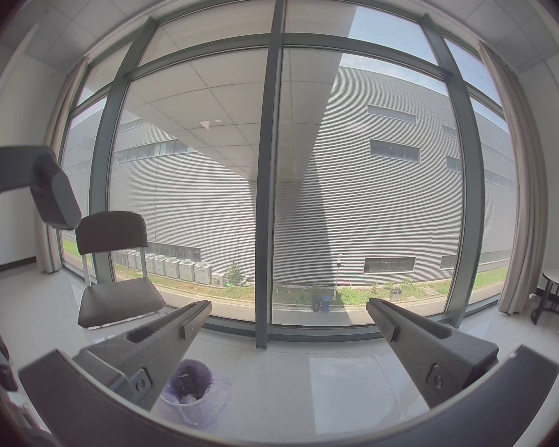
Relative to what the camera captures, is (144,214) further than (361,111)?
Yes

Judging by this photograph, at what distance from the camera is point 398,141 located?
841 millimetres

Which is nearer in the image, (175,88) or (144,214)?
(175,88)

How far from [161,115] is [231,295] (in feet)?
4.220

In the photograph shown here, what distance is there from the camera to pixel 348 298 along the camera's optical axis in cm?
95.7

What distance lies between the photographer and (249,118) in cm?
90.5

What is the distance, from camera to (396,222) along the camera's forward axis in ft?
2.922

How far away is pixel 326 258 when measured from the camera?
37.32 inches

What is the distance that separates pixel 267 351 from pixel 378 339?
0.720 meters

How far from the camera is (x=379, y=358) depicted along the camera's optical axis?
72.0cm

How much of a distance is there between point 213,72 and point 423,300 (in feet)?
6.833

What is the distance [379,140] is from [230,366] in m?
1.545

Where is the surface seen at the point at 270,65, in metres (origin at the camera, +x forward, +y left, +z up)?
(0.729, 0.061, 0.892)

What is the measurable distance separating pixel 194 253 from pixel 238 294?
385 millimetres

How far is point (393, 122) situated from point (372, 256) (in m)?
0.864

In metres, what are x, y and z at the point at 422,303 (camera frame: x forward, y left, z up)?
(0.912, -1.038, -0.597)

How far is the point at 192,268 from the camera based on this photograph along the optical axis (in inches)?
40.81

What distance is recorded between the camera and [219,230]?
3.273ft

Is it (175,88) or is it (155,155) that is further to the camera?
(155,155)

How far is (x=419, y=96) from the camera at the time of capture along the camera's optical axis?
2.570 ft

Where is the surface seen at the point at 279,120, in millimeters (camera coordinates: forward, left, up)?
(854, 7, 579)
